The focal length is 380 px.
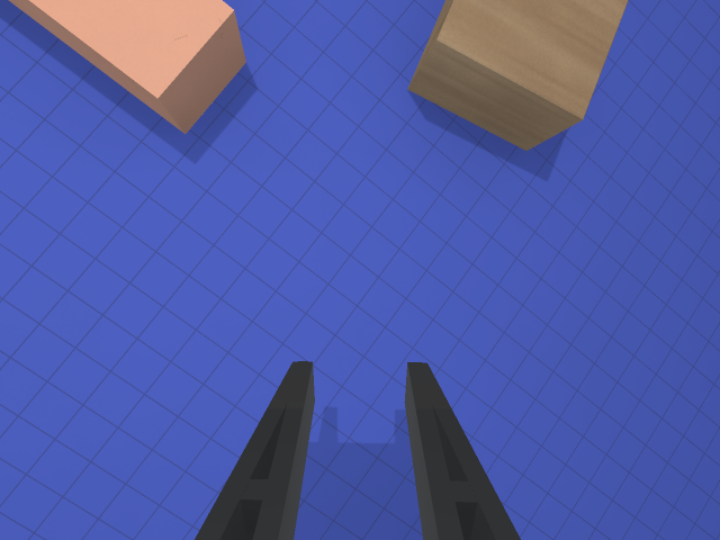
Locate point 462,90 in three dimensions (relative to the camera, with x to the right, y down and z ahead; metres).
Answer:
(0.035, -0.061, 0.130)

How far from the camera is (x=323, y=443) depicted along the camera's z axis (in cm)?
13.5

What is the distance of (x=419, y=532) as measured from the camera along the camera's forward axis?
14.0cm

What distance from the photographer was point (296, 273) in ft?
0.44

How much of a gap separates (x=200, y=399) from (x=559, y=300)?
0.14 metres

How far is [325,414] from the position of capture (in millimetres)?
135

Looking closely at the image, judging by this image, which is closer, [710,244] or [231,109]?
[231,109]

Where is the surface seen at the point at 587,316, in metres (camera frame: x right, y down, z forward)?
(0.091, 0.019, 0.153)

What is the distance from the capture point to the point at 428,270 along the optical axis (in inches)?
5.60

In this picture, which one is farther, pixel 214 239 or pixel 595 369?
pixel 595 369

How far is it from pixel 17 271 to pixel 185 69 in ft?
0.27

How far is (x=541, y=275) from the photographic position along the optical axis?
150mm

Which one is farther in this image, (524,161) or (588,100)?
(524,161)

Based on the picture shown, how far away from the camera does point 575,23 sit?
119 millimetres

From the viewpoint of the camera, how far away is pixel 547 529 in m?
0.15

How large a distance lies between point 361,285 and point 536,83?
0.278 ft

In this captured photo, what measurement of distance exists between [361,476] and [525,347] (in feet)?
0.26
